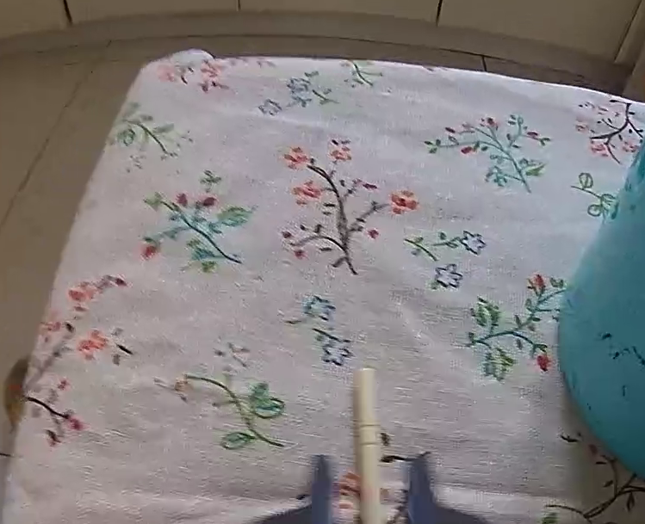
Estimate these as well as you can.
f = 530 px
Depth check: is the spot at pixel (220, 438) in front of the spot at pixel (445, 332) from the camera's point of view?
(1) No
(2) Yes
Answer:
(2) Yes
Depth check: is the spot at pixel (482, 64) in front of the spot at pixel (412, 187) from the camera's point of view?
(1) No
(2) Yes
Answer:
(1) No
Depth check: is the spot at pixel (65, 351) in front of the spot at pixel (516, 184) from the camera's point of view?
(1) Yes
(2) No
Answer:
(1) Yes
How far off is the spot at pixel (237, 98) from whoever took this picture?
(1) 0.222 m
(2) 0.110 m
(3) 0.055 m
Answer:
(1) 0.222 m
